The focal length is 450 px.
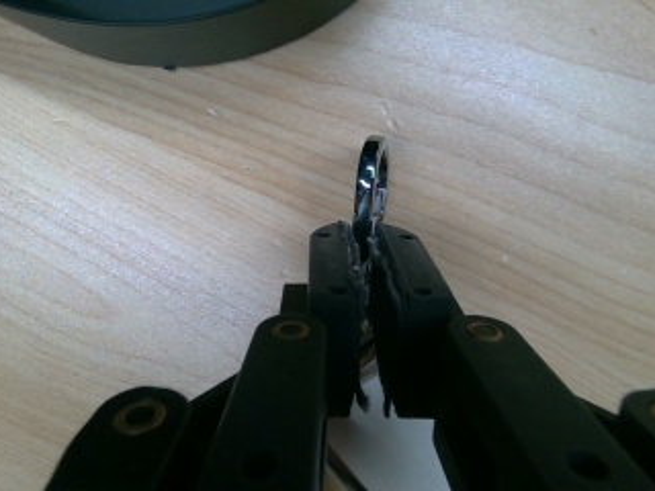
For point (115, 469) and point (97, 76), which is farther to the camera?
point (97, 76)

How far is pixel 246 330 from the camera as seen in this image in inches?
4.81

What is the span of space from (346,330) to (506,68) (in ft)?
0.275

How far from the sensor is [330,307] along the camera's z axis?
76 millimetres

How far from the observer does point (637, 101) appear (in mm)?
116

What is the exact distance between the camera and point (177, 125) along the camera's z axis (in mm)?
116

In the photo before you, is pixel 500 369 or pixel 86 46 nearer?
pixel 500 369

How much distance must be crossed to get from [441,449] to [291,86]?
90 millimetres

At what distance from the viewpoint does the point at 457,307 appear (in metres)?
0.078

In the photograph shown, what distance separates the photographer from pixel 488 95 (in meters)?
0.116

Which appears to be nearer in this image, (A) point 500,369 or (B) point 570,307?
(A) point 500,369

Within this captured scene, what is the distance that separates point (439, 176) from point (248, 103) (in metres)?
0.054

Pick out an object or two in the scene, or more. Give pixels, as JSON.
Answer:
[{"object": "shiny metal ring", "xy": [373, 170]}]

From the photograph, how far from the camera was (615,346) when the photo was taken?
4.87 inches

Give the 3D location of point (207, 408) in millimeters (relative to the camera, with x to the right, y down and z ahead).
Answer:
(-17, 24, 65)

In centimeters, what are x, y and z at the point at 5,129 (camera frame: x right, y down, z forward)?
(-8.5, -3.1, 11.6)

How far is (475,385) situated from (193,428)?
0.128 feet

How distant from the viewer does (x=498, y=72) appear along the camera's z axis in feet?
0.378
